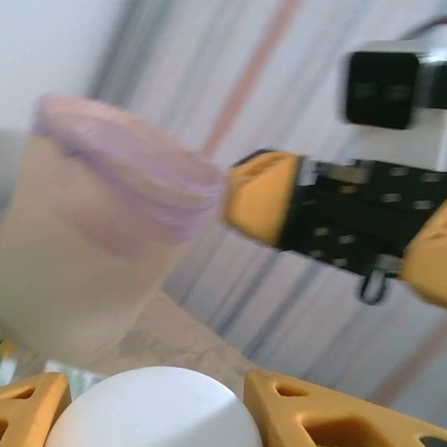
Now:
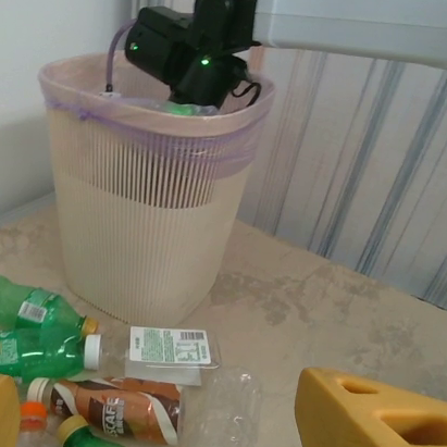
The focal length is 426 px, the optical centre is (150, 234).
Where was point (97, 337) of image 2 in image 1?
[12, 363]
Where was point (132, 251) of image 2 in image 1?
[70, 287]
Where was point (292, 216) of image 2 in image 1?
[201, 293]
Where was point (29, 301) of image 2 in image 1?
out of view
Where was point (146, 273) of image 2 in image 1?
[76, 311]
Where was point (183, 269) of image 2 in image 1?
[110, 316]
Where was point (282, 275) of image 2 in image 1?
[184, 344]
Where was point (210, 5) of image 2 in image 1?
moved
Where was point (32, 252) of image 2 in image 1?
out of view
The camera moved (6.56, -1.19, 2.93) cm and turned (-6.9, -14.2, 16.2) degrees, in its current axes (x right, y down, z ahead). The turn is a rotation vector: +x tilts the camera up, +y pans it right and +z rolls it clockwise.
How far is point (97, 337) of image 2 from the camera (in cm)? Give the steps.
Match in image 1: (12, 363)
Lens distortion: small
With the camera's turn undone = (12, 363) rotated by (6.9, 14.2, -16.2) degrees = (154, 322)
Parallax in x = 154 - 97 = 57 px
Pixels from centre = 154 - 150 = 4 px
Depth = (focal length · move right - pixels from centre · move ahead) / parallax = (426 · 6.56 - 4 · 2.93) / 57 = (2794.56 - 11.72) / 57 = 2782.84 / 57 = 48.8 cm
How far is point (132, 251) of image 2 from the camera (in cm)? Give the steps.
Match in image 1: (70, 287)
Lens distortion: small
With the camera's turn undone = (70, 287) rotated by (6.9, 14.2, -16.2) degrees = (186, 241)
Parallax in x = 186 - 132 = 54 px
Pixels from centre = 186 - 150 = 36 px
Depth = (focal length · move right - pixels from centre · move ahead) / parallax = (426 · 6.56 - 36 · 2.93) / 54 = (2794.56 - 105.48) / 54 = 2689.08 / 54 = 49.8 cm
